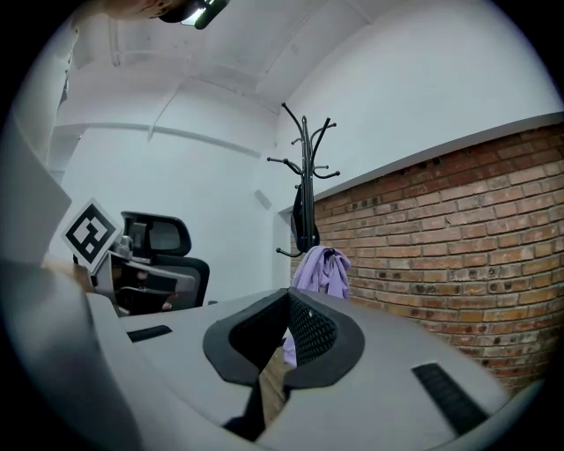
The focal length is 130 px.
viewer distance to pixel (339, 218) ... 871 millimeters
sensor-to-pixel (181, 271) distance ... 425 millimeters
point-to-point distance pixel (359, 194)–pixel (350, 125) ... 446 millimeters
farther of pixel (338, 195) and pixel (359, 194) ... pixel (338, 195)
